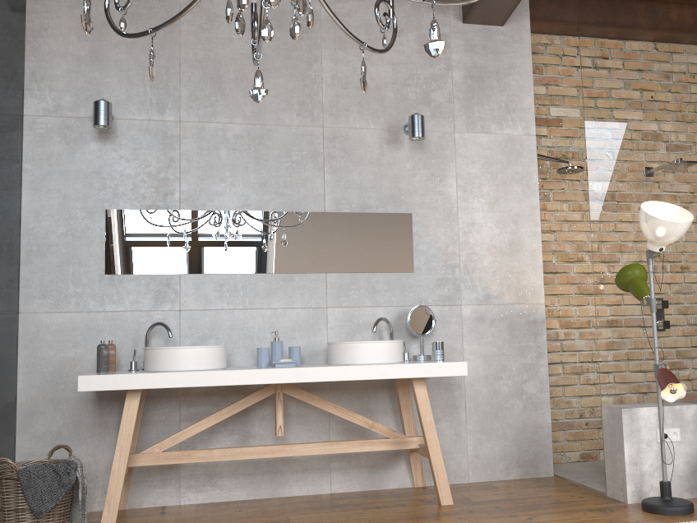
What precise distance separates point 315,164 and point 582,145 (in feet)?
7.01

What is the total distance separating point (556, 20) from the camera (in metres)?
5.22

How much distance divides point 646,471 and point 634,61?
238 cm

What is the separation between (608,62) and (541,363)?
6.28 ft

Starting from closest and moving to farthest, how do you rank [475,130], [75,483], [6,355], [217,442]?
[75,483], [6,355], [217,442], [475,130]

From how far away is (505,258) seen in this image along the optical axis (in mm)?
4710

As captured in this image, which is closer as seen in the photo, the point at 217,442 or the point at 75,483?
the point at 75,483

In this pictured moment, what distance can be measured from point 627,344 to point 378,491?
1.69 metres

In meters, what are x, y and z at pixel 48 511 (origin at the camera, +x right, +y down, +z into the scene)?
(-1.34, 1.12, 3.31)

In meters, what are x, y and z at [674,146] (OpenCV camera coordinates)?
(1.96, -0.69, 4.32)

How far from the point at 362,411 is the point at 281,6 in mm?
2574

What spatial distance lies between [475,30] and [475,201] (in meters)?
1.16

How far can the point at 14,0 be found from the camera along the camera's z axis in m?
4.07

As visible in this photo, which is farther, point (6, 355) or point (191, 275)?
point (191, 275)

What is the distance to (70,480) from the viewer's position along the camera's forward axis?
330 centimetres

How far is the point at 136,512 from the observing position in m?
4.01

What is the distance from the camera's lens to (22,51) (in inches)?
167

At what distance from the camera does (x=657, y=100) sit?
14.2 ft

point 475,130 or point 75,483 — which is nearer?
point 75,483

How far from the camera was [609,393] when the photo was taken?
160 inches

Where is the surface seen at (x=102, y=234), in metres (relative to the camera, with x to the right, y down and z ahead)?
(-1.41, -0.15, 4.25)

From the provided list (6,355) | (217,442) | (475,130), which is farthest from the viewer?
(475,130)

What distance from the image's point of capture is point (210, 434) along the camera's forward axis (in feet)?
13.9
